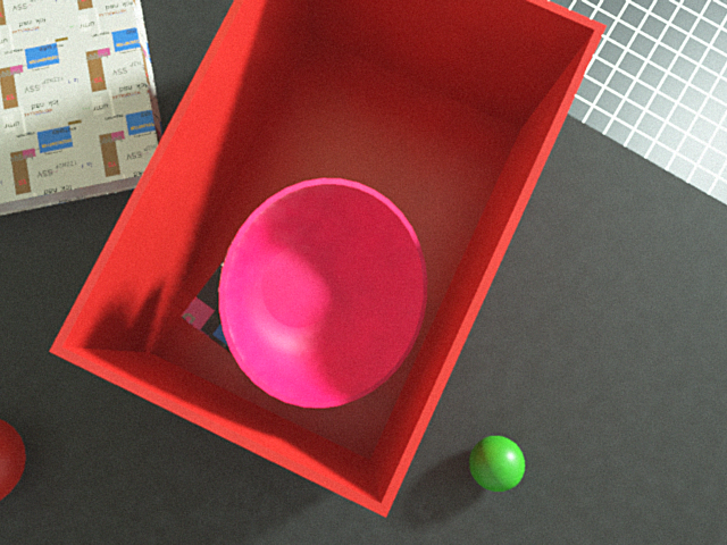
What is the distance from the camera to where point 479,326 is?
21.36 inches

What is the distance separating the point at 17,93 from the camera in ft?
1.735

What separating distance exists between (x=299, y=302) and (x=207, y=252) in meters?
0.148

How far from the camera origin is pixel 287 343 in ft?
1.381

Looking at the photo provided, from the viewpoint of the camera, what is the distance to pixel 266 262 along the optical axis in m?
0.412

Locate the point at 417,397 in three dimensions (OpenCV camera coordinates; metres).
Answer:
(0.032, 0.076, 0.414)

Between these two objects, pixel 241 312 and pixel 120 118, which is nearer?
pixel 241 312

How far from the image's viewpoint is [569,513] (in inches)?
20.68

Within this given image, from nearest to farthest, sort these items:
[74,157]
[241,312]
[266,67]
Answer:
[241,312] → [266,67] → [74,157]

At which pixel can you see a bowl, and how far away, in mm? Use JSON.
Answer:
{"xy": [323, 293], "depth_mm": 432}

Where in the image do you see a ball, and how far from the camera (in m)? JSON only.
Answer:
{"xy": [496, 463], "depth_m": 0.490}

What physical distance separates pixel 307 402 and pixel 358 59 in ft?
1.016

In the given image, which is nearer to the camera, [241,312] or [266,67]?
[241,312]

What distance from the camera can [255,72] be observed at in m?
0.471

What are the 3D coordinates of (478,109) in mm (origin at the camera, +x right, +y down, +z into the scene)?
(94, -133, 561)

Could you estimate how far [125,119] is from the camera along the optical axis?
1.733ft

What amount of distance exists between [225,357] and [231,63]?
0.226 m

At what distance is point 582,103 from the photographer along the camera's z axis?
1.514 metres

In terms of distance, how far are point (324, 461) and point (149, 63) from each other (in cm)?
35.8
